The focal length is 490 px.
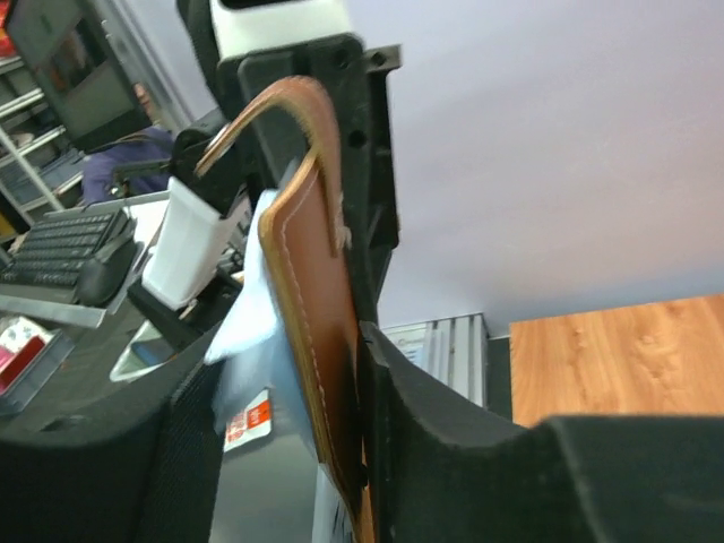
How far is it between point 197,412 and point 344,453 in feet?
0.149

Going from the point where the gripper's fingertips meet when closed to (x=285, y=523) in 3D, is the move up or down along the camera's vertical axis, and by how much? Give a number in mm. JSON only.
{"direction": "down", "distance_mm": 303}

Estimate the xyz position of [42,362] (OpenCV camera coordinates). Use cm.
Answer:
(-219.5, 62.7, 313.8)

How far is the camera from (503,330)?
2.605 ft

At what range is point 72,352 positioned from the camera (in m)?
3.326

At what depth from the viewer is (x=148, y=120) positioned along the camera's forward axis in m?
0.526

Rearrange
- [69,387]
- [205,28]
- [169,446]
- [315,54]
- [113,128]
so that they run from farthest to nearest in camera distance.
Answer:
[69,387] > [113,128] > [205,28] > [315,54] > [169,446]

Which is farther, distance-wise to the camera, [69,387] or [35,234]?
[69,387]

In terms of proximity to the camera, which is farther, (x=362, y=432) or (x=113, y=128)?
(x=113, y=128)

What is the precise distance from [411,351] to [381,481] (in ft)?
2.288

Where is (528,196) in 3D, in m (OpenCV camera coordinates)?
(0.217, -0.099, 0.661)

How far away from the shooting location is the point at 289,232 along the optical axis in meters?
0.102

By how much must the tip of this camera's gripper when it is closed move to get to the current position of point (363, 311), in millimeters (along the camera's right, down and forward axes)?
(20, -4, 26)

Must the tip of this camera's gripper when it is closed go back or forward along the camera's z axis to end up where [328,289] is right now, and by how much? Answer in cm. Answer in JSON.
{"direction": "back", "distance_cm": 2.4}

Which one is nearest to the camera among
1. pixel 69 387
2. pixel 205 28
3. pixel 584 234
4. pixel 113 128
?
pixel 205 28

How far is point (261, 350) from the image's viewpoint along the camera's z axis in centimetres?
10.9

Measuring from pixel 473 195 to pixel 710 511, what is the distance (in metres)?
0.665

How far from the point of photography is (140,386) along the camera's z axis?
0.090 meters

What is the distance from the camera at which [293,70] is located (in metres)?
0.191

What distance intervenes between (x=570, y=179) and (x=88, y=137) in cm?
66.1

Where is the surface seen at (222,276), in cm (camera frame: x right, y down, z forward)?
(-15.4, 0.6, 52.4)

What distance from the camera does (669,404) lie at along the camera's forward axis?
1.860 feet

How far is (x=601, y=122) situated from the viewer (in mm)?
591

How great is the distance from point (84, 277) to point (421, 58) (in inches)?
18.78

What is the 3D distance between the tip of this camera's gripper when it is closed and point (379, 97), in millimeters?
128

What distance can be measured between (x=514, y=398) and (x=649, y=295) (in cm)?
25.0

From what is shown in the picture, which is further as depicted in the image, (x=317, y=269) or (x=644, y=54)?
(x=644, y=54)
